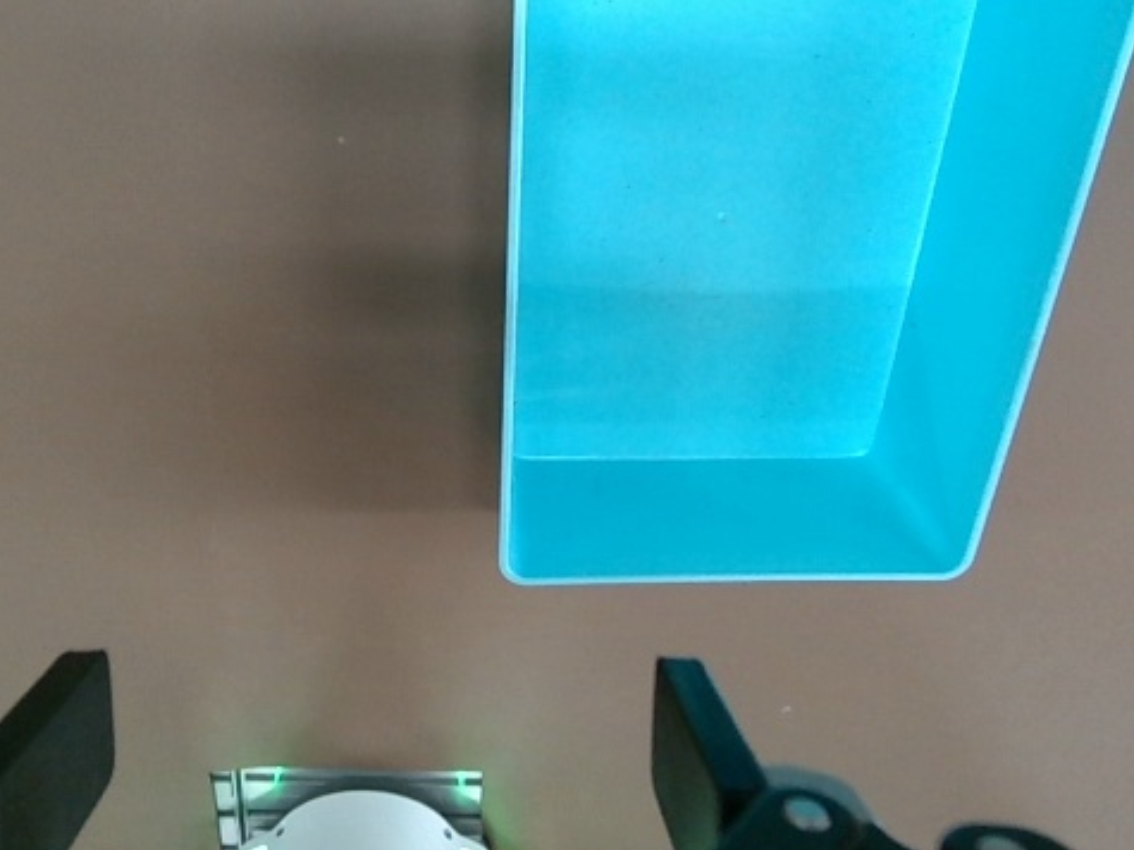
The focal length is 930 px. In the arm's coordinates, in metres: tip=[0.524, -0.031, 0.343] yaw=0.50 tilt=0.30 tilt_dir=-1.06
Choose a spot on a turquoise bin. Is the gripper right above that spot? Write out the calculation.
Turquoise bin: pixel (810, 108)
Going straight down, the gripper lands at: (419, 188)
Offset right in the picture: about 0.198 m
Offset up in the picture: about 0.039 m
Picture right, in the arm's axes = (cos(yaw), sin(yaw)) = (cos(0.50), sin(0.50)) = (0.878, 0.479)
Picture up, in the arm's axes = (-sin(yaw), cos(yaw)) = (-0.479, 0.878)
Move = offset right * picture right + offset up * picture up = 0.198 * (0.878, 0.479) + 0.039 * (-0.479, 0.878) = (0.155, 0.129) m
New position = tip + move = (0.524, -0.031) + (0.155, 0.129) = (0.679, 0.098) m
Distance to move = sqrt(0.155^2 + 0.129^2) = 0.202 m
Lined up (within 0.02 m)? 0.202 >= 0.02, so no
